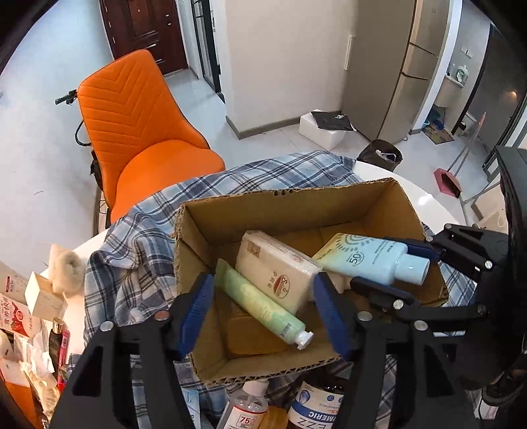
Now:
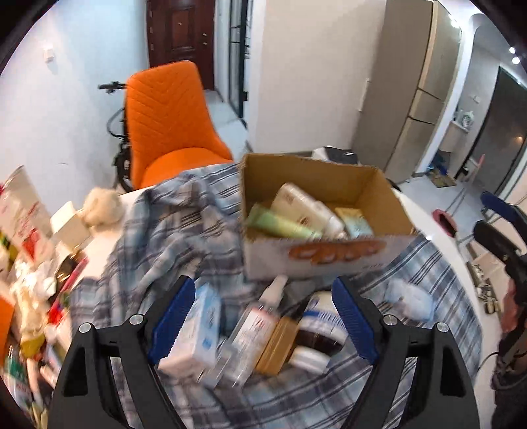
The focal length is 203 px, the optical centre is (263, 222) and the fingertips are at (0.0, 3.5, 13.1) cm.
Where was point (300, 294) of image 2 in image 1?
[290, 377]
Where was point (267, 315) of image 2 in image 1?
[251, 412]
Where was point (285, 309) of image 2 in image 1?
[275, 390]
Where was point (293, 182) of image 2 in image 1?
[258, 227]
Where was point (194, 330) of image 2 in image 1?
out of view
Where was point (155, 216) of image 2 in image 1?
[113, 279]
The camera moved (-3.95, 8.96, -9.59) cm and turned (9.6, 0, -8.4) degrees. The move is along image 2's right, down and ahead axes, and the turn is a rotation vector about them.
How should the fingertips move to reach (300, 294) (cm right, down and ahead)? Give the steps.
In image 1: (290, 377)
Lens distortion: too large to triangulate
Depth by eye ≈ 22.7 cm
Right of the camera ≈ 4.4 cm
Down from the camera ≈ 8.4 cm
From the fingertips = (right, down, depth) - fingertips = (4.4, 8.4, 22.7) - (0.0, 3.5, 13.1) = (4.4, 4.9, 9.6) cm
Between the fingers? no
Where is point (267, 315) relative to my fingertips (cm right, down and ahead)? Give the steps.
In image 1: (251, 412)
Lens distortion: too large to triangulate
Depth by eye ≈ 18.7 cm
Right of the camera ≈ 0.4 cm
Down from the camera ≈ 9.3 cm
From the fingertips = (right, down, depth) - fingertips = (0.4, 9.3, 18.7) - (0.0, 3.5, 13.1) = (0.4, 5.8, 5.6) cm
Between the fingers? no
